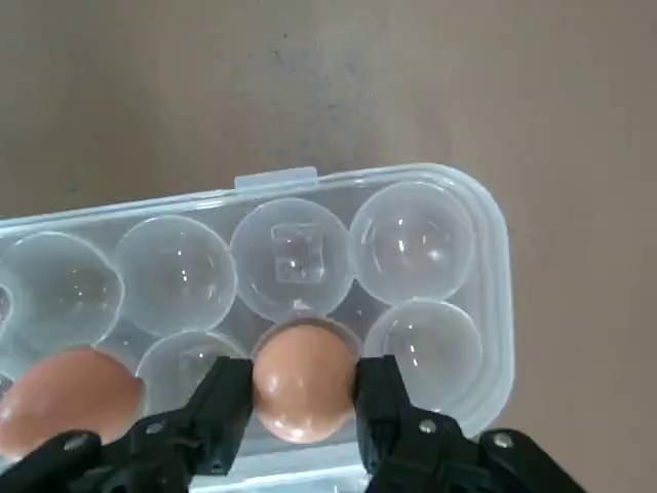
Between the point at [232, 315] and the brown egg @ [304, 378], the nearer to the camera turns out to be the brown egg @ [304, 378].
Between the point at [462, 472] and the point at [611, 290], the nearer to the camera turns out to be the point at [462, 472].
In camera coordinates, the point at [13, 269] has a depth of 16.0 centimeters.
